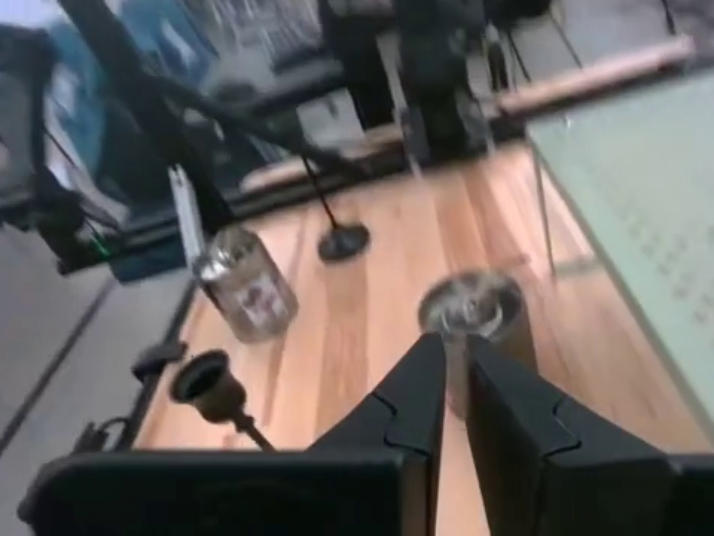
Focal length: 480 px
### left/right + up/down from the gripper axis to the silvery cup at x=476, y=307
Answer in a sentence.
Shift 3.5 centimeters right and 8.4 centimeters down.

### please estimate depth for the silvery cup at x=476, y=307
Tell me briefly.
33.0 centimeters.

